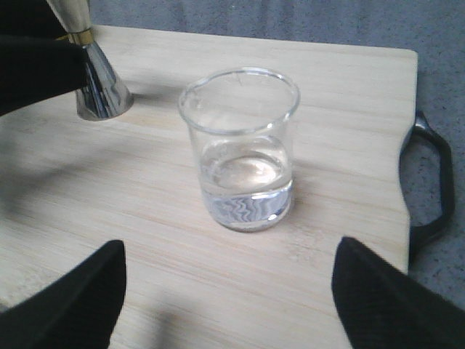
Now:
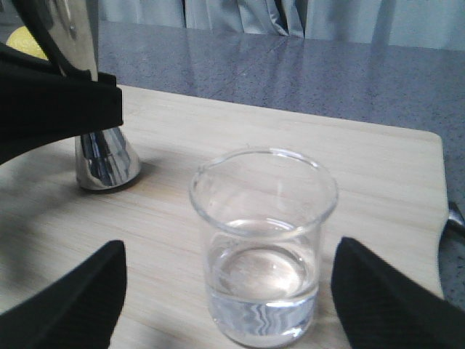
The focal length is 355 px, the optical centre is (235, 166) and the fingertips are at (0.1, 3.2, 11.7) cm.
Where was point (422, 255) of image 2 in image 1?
[386, 155]
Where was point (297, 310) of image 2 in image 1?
[275, 199]
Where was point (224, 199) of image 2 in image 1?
[211, 115]
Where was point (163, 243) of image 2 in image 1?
[163, 162]
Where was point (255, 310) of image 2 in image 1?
[240, 201]
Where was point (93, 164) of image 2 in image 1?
[92, 99]
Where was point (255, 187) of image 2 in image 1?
[237, 104]
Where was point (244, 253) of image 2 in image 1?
[233, 161]
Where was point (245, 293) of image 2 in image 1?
[233, 188]
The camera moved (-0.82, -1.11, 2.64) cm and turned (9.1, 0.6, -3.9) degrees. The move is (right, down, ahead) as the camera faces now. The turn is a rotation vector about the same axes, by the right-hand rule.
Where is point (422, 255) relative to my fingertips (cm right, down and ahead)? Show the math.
In image 1: (386, 155)
Lens distortion: small
Without the rotation = (386, 155) rotated by (-9.1, -0.6, 3.9) degrees = (382, 222)
Parallax in x = 382 - 422 = -40 px
Pixels from centre = 382 - 235 = 147 px
Depth = (focal length · move right - pixels from centre · move ahead) / parallax = (355 · (-0.82) - 147 · 2.64) / (-40) = (-291.1 - 388.08) / (-40) = -679.18 / (-40) = 17.0 cm
Right of the camera = (x - centre x) · depth / focal length = (422 - 235) · 17.0 / 355 = 9.0 cm
Down from the camera = (y - centre y) · depth / focal length = (255 - 166) · 17.0 / 355 = 4.3 cm
From the fingertips = (right, down, depth) - fingertips = (9.0, 4.3, 17.0) - (0.1, 3.2, 11.7) = (8.9, 1.1, 5.3) cm
Would the fingertips close on that exact spot? no
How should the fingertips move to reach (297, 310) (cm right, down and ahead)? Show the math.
In image 1: (275, 199)
Lens distortion: small
Without the rotation = (275, 199) rotated by (-9.1, -0.6, 3.9) degrees = (268, 260)
Parallax in y = 260 - 310 = -50 px
Pixels from centre = 260 - 166 = 94 px
Depth = (focal length · move down - pixels from centre · move ahead) / parallax = (355 · (-1.11) - 94 · 2.64) / (-50) = (-394.05 - 248.16) / (-50) = -642.21 / (-50) = 12.8 cm
Right of the camera = (x - centre x) · depth / focal length = (297 - 235) · 12.8 / 355 = 2.2 cm
Down from the camera = (y - centre y) · depth / focal length = (310 - 166) · 12.8 / 355 = 5.2 cm
From the fingertips = (right, down, depth) - fingertips = (2.2, 5.2, 12.8) - (0.1, 3.2, 11.7) = (2.1, 2.0, 1.1) cm
Would the fingertips close on that exact spot? no
